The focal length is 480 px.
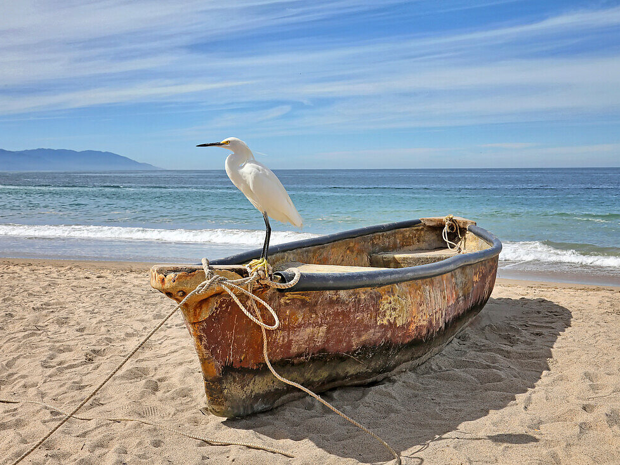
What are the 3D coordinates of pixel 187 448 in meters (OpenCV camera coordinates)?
(-0.69, 1.21, 2.70)

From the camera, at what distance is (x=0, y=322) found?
4954mm

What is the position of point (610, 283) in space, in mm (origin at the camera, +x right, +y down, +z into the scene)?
(4785, 818, 7585)

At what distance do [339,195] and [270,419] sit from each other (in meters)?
29.7

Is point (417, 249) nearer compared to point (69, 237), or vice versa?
point (417, 249)

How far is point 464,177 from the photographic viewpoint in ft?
182

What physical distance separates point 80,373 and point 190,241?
8.70 m

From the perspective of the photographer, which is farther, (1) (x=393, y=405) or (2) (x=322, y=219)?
(2) (x=322, y=219)

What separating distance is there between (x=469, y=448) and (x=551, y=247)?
9520 millimetres

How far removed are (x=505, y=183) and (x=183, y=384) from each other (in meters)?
43.9

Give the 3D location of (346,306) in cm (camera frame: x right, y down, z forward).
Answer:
(24, 49, 318)

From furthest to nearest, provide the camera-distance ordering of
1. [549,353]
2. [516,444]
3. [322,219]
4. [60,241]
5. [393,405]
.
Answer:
[322,219], [60,241], [549,353], [393,405], [516,444]

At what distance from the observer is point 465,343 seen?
179 inches

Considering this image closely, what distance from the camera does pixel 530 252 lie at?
1021cm

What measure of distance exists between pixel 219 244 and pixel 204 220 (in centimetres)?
555

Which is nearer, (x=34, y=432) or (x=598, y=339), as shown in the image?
(x=34, y=432)

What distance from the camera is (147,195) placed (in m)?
31.3

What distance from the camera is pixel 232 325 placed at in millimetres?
2842

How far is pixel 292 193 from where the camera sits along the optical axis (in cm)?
3508

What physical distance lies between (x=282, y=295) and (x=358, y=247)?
10.4 feet

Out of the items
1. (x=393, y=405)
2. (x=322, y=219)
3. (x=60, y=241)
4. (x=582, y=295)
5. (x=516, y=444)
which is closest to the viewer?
(x=516, y=444)

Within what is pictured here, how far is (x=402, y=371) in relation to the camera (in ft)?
12.3

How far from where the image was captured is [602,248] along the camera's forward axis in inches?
418
